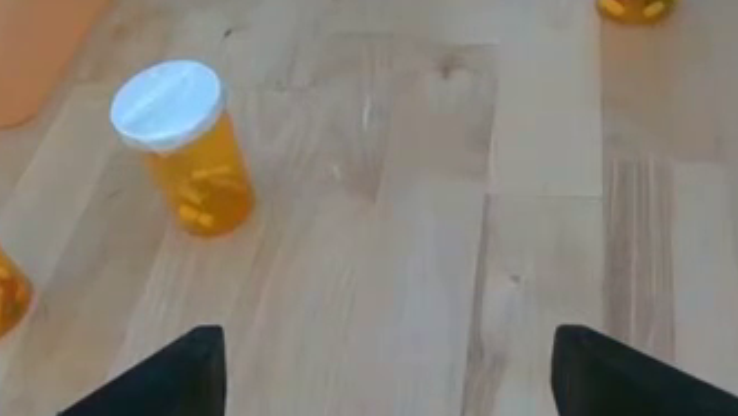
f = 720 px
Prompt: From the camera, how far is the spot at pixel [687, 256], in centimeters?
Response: ~28 cm

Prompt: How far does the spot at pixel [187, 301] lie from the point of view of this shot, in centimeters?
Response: ~30 cm

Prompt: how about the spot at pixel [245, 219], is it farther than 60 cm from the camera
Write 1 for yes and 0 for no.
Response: 0

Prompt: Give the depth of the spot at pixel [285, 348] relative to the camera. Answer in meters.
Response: ~0.28 m

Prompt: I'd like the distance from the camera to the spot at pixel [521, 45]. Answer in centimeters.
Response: ~36 cm

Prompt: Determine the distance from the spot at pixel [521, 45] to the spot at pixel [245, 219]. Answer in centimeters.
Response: ~16 cm

